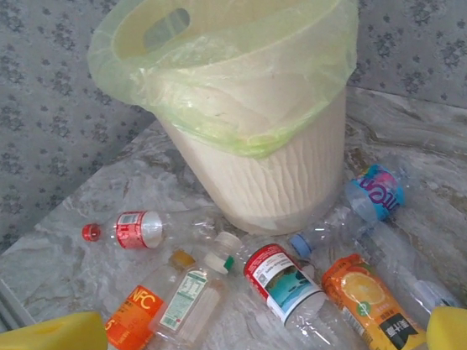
(1) Scanning the photo from the right edge inward, does the red-labelled bottle at 283,284 show up earlier than the orange juice bottle at 373,312?
Solution: No
(2) Suppose wrapping paper unrolled sideways across the frame reached the red-labelled bottle at 283,284 first and the orange juice bottle at 373,312 second. Which edge, left or right, did it start at?
Solution: Left
